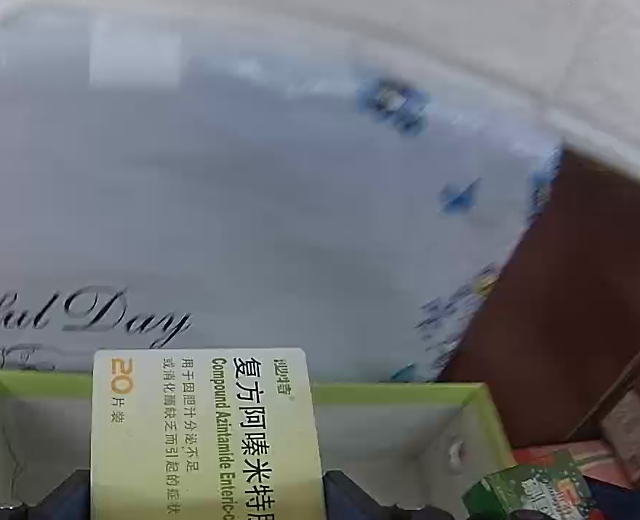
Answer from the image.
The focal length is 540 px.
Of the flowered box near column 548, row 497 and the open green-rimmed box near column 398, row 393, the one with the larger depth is the open green-rimmed box.
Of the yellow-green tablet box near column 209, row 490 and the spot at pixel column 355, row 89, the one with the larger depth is the spot at pixel column 355, row 89.
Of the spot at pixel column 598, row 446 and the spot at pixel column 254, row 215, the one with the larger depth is the spot at pixel column 598, row 446.
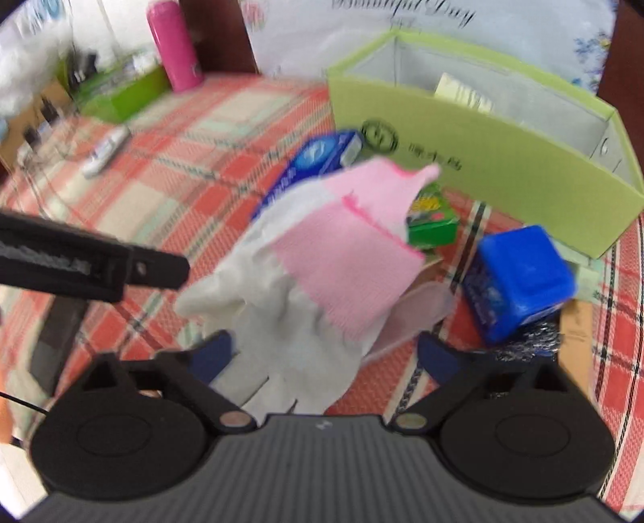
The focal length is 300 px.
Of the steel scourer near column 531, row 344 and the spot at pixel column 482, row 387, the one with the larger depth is the steel scourer near column 531, row 344.
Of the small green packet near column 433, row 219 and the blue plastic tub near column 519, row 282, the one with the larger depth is the small green packet.
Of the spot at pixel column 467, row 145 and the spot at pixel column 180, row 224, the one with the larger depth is the spot at pixel column 180, row 224.
